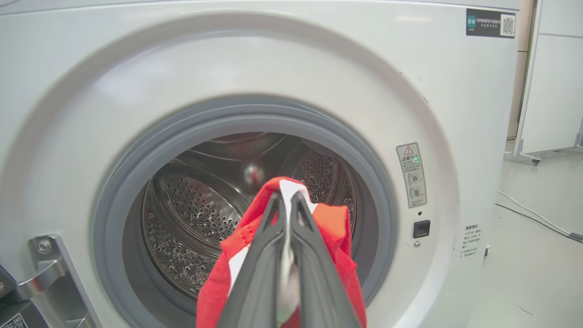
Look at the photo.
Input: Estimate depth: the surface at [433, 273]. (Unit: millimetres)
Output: It's about 277 mm away.
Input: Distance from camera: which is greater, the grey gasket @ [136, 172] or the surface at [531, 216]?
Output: Probably the surface at [531, 216].
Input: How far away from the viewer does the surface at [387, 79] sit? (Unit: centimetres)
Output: The surface at [387, 79] sits about 19.8 cm away.
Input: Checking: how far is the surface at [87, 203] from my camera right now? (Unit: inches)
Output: Roughly 7.4 in from the viewpoint.
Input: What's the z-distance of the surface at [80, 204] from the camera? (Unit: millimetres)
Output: Close to 188 mm.
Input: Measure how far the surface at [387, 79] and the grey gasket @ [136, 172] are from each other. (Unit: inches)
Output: It's about 9.2 in.
